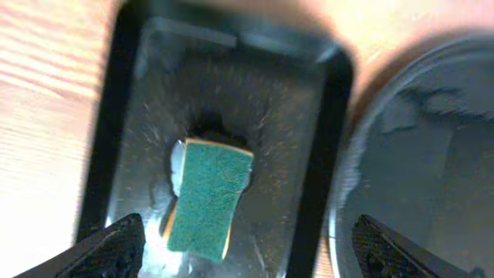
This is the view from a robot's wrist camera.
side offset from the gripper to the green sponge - left by 1.3 inches
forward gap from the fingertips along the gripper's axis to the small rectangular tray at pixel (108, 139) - 4.1 inches
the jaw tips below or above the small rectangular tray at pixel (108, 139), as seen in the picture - below
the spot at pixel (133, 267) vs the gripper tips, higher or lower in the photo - lower
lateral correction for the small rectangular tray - left by 4.3 inches
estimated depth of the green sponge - 8.0 inches
